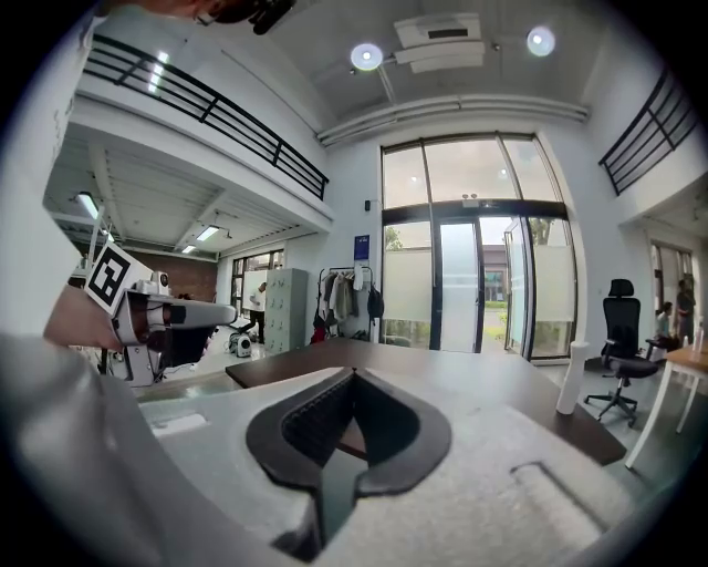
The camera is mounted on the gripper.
Check: the spot at pixel (326, 156) nearer than 2 meters to camera? True or false? Answer: False.
I need the actual distance from the spot at pixel (235, 215) to the spot at pixel (388, 167), not the on-screen one. [meters] Answer: The distance is about 3.30 meters.
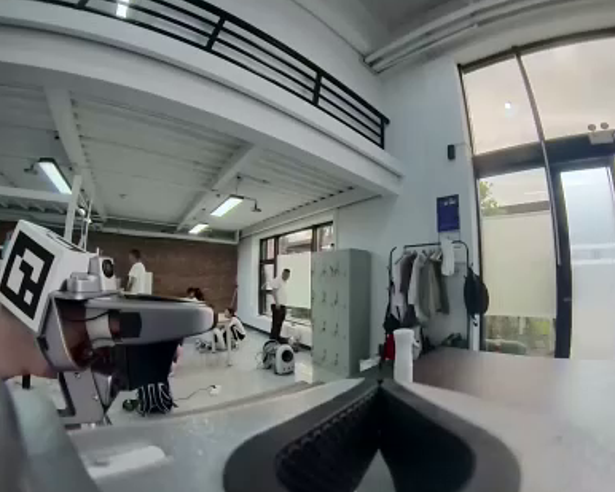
Check: the spot at pixel (536, 172) nearer than 0.82 meters to camera? True or false? Answer: False.
I need the actual distance from the spot at pixel (536, 172) to the spot at pixel (238, 147), not the on-screen one. [meters] Answer: The distance is about 3.44 meters.
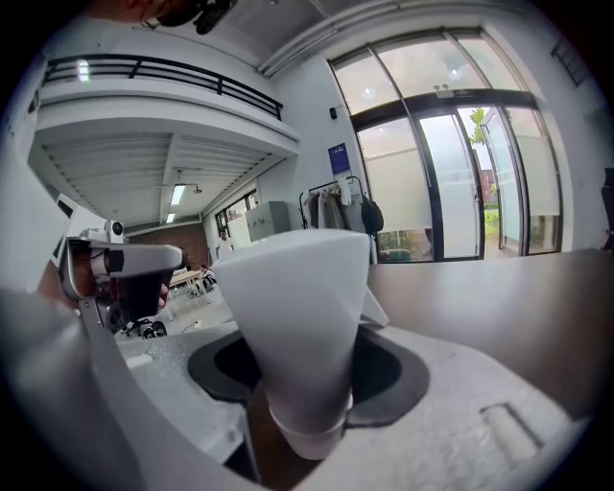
Check: the spot at pixel (417, 216) nearer than 1 meter to camera? True or false? Answer: False.
I need the actual distance from the spot at pixel (406, 257) to the spot at pixel (208, 214), not the on-screen one. [meters] Answer: The distance is about 6.34 meters.
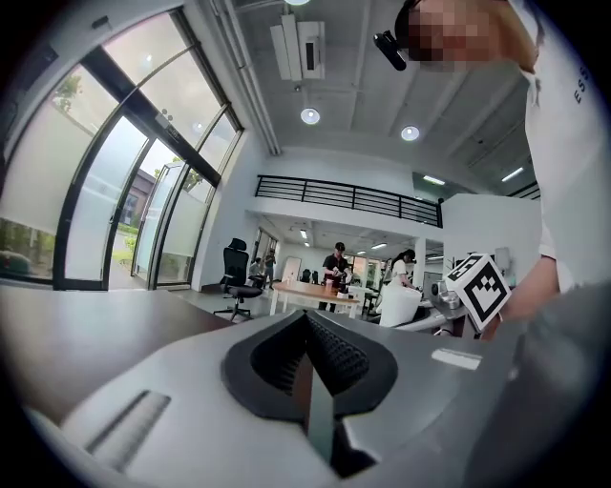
Check: the spot at pixel (196, 217) nearer than 5.9 meters to camera? True or false? Answer: True.
I need the actual distance from the spot at pixel (242, 145) to the spot at pixel (196, 217), not the on-screen one. [meters] Answer: The distance is about 2.19 meters.
